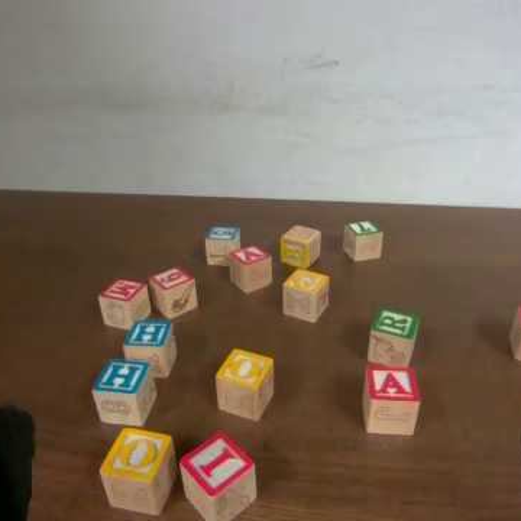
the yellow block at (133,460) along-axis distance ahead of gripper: 0.11m
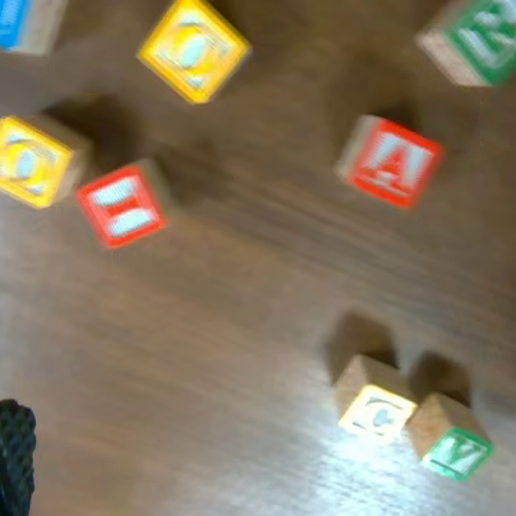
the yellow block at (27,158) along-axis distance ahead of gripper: 0.13m
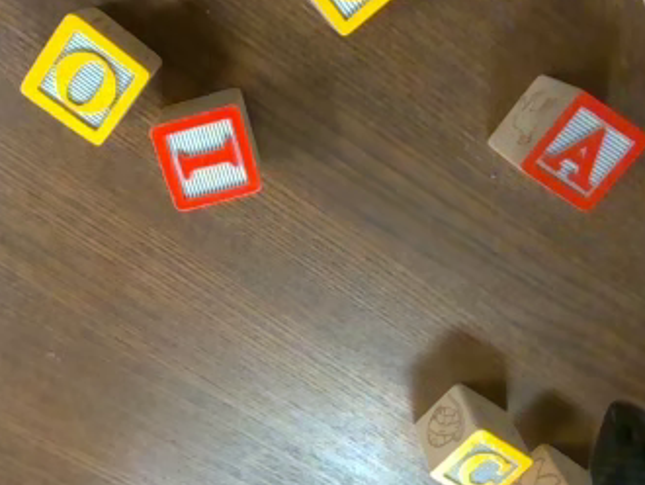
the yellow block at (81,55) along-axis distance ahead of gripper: 0.12m
